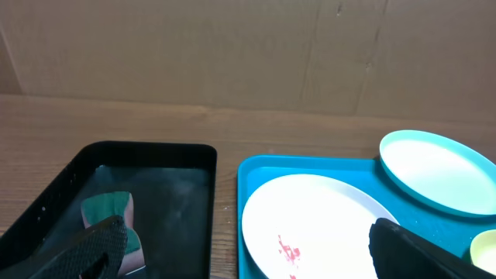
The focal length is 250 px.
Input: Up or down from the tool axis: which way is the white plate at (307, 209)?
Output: You'd move down.
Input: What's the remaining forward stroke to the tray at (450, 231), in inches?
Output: That'd be 6.5 inches.
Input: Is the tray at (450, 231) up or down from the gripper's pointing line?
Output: Move down.
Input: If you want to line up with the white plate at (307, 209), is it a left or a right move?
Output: Right, that's it.
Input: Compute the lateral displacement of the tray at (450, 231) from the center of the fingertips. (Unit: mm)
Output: 259 millimeters right or so.
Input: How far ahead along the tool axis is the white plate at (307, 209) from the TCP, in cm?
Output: That'd be 18.2 centimeters.
